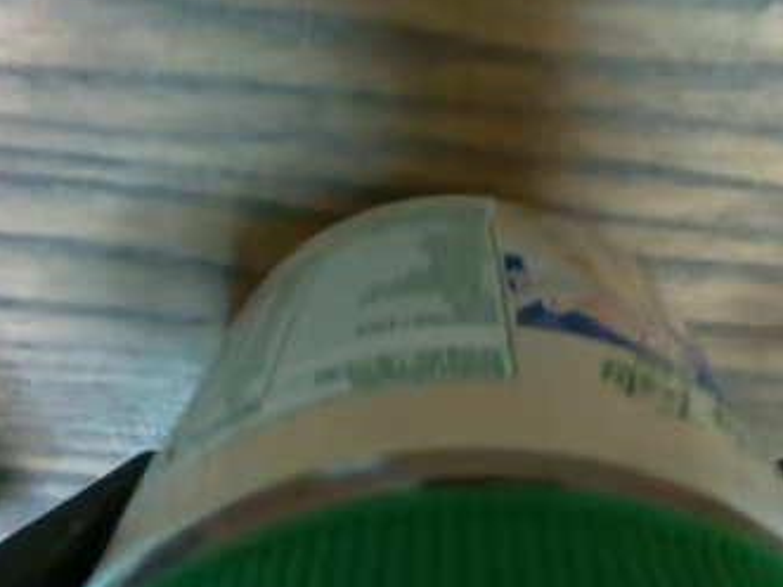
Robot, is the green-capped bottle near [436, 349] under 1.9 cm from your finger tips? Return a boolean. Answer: False
